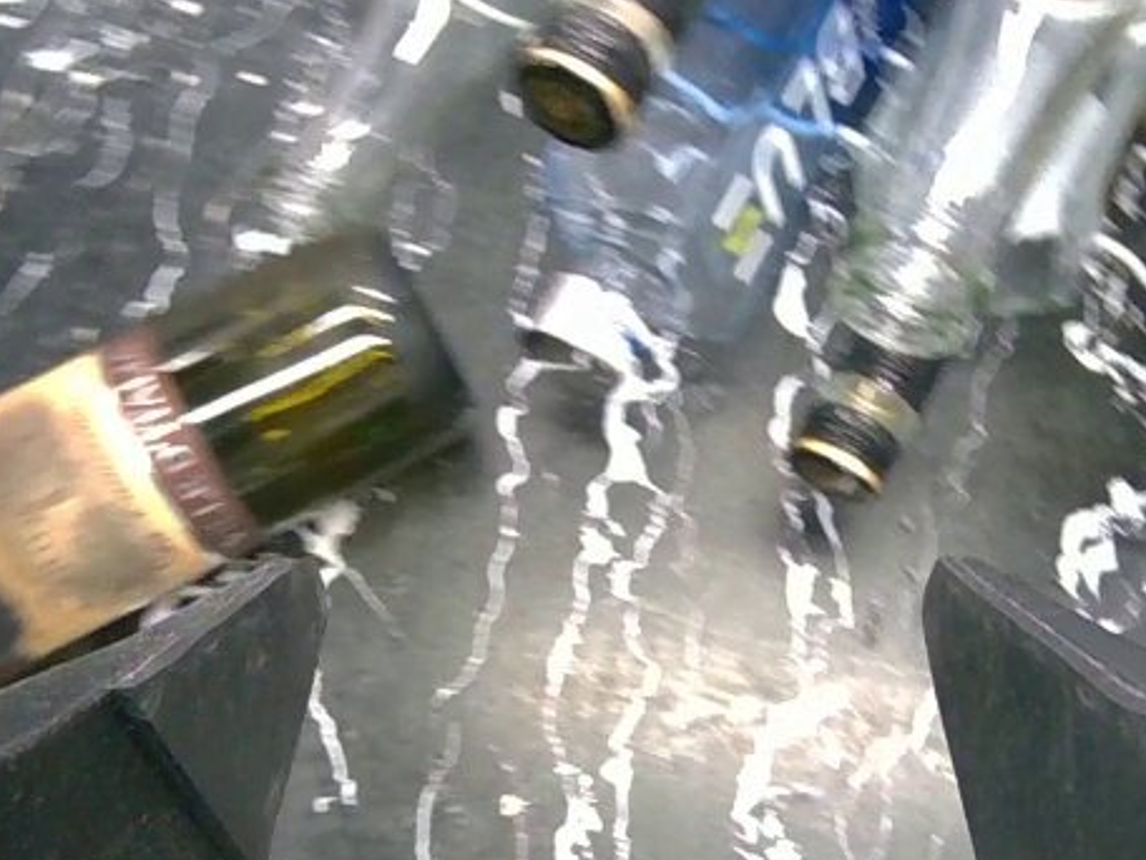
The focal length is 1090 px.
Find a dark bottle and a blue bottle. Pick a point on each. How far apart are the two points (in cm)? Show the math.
Dark bottle: pixel (119, 476), depth ≈ 29.3 cm
Blue bottle: pixel (682, 207), depth ≈ 31.0 cm
Gap across the image ≈ 17.1 cm
Depth gap = 31.0 − 29.3 = 1.7 cm
Total distance = √(gap across the image² + depth gap²) = √(17.1² + 1.7²) = 17.2 cm
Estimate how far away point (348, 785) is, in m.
0.324
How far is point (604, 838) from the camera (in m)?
0.317
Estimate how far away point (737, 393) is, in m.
0.367
